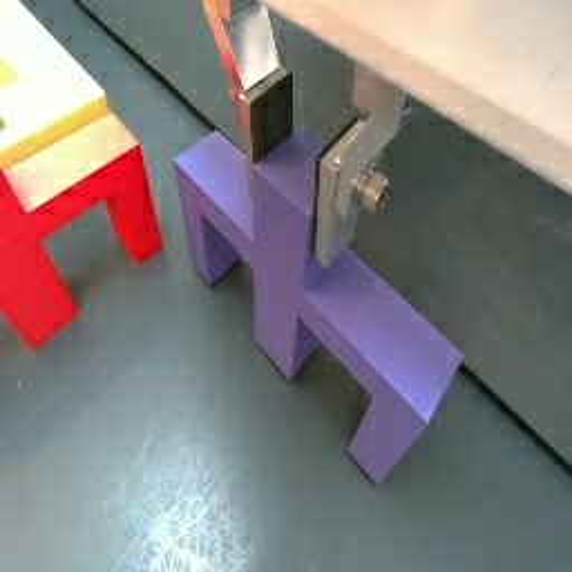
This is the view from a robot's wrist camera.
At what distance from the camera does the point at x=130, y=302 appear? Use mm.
around 227 millimetres
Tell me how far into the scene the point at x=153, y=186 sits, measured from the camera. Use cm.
around 27.7 centimetres
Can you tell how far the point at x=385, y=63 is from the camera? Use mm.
around 74 millimetres
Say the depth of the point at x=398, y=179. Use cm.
around 22.9 centimetres
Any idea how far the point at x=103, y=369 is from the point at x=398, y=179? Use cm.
around 20.5 centimetres
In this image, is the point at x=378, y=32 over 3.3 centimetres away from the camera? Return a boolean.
true
